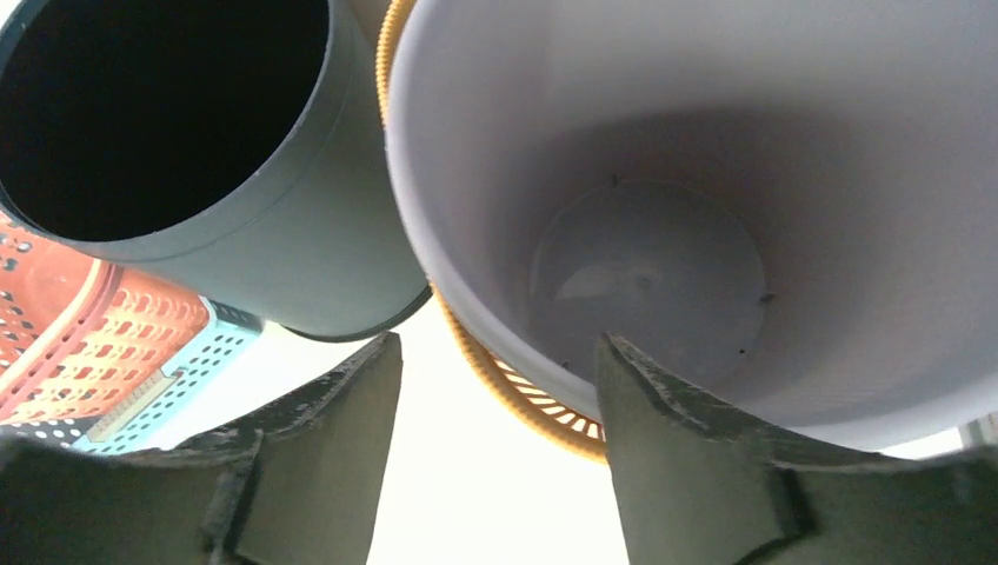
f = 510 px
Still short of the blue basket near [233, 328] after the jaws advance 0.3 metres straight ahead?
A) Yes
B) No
B

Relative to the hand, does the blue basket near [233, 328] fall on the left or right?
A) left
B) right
A

